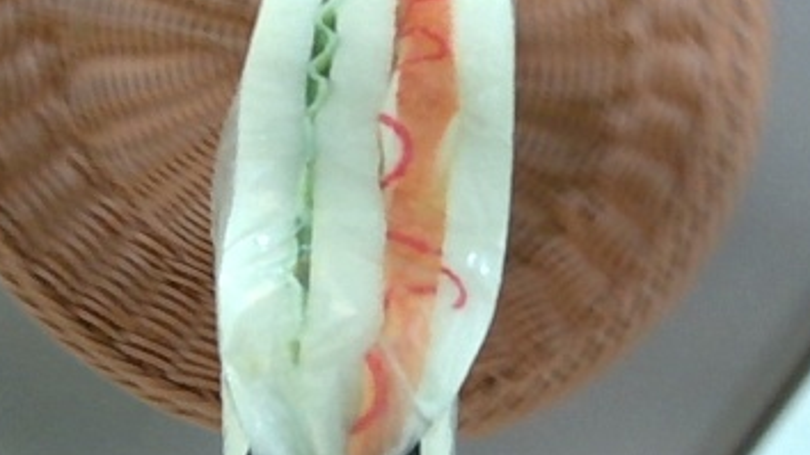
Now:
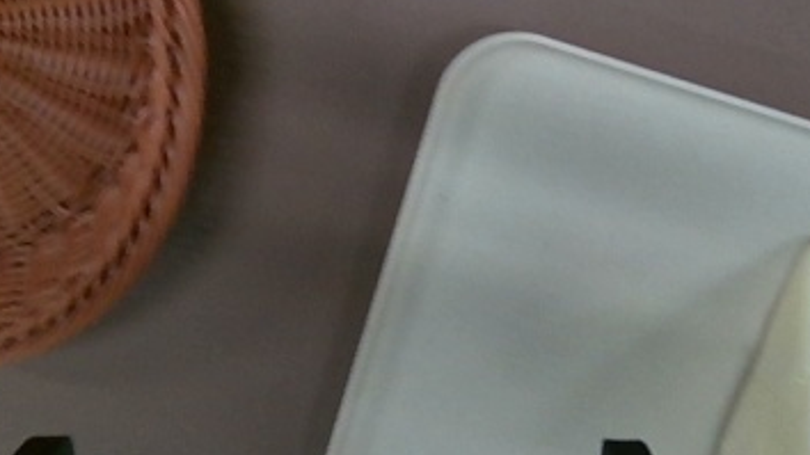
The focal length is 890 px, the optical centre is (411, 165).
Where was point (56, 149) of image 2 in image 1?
hidden
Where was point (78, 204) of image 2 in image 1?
hidden
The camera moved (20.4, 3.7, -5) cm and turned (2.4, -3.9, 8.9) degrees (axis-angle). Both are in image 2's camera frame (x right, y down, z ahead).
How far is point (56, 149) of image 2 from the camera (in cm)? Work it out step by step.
In image 1: hidden, so can't triangulate
Depth ≈ 39.3 cm
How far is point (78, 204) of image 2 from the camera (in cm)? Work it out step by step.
In image 1: hidden, so can't triangulate
Depth ≈ 39.7 cm
